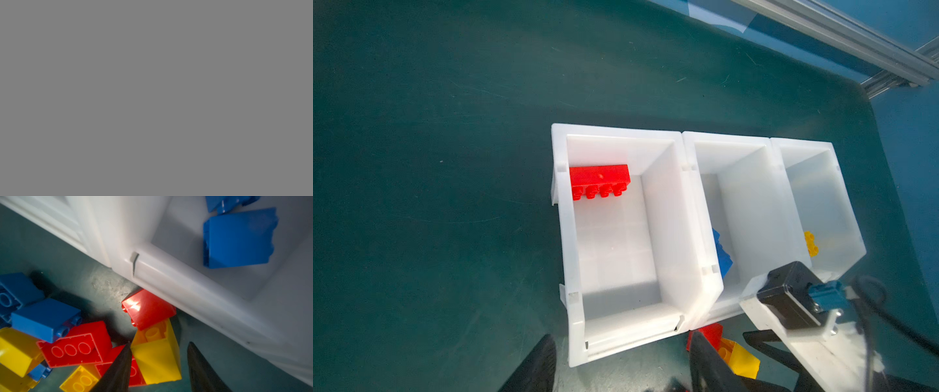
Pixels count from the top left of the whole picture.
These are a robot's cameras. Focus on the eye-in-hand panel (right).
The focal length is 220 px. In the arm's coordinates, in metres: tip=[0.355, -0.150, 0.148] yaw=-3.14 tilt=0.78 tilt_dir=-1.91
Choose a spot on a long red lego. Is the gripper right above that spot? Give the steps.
Long red lego: pixel (598, 182)
Going straight down, the gripper lands at: (576, 301)
Offset right in the image ≈ 0.012 m
Offset up in the image ≈ 0.108 m
Image right, in the arm's axes = (cos(yaw), sin(yaw)) = (cos(-3.14), sin(-3.14)) = (-1.000, -0.002)
Image up, in the arm's axes = (-sin(yaw), cos(yaw)) = (0.002, -1.000)
Move = offset right × image right + offset up × image up = 0.012 × (-1.000, -0.002) + 0.108 × (0.002, -1.000) = (-0.012, -0.108) m
New position = tip + move = (0.355, -0.150) + (-0.012, -0.108) = (0.343, -0.258) m
Distance to move = √((-0.012)² + (-0.108)²) = 0.109 m
Lined up (within 0.02 m)? 0.109 ≥ 0.02, so no
